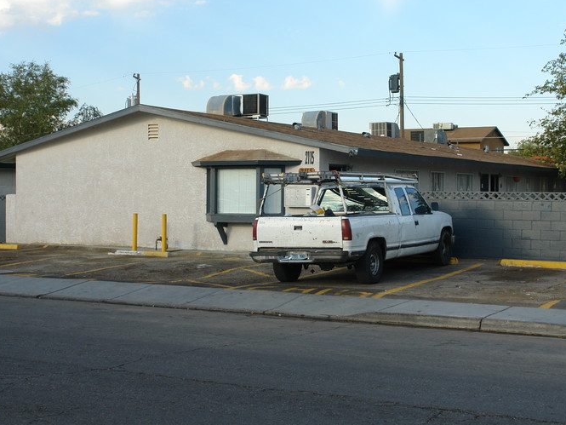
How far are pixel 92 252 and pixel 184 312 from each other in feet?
32.5

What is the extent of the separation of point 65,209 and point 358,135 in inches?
390

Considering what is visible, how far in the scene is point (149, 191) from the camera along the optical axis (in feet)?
73.9

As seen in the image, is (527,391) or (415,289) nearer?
(527,391)

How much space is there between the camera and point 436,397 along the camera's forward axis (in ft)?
23.0

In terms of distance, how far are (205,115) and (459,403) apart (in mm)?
16483

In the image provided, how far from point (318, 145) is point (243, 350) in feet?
35.5

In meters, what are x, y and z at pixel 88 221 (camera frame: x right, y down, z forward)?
(-5.87, 0.26, 23.82)

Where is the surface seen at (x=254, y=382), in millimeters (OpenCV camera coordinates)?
(-270, 1639, 7588)

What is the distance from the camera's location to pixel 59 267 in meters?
18.4

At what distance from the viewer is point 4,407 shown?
21.9 feet

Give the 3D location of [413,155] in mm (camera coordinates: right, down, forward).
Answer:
(3779, -1655, 22702)

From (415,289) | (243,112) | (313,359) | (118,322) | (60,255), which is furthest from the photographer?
(243,112)

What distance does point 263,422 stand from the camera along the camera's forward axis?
623 centimetres

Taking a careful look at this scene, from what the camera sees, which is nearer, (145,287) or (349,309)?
(349,309)

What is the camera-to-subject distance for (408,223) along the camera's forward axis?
1601cm

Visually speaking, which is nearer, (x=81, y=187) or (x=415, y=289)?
(x=415, y=289)

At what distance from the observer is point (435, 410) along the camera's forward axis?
21.6 ft

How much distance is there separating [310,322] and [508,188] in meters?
24.4

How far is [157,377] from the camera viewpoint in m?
7.81

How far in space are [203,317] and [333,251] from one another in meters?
2.99

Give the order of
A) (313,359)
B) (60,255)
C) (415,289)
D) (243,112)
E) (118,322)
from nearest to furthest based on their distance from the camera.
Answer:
(313,359), (118,322), (415,289), (60,255), (243,112)

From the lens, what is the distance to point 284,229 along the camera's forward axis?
1451cm
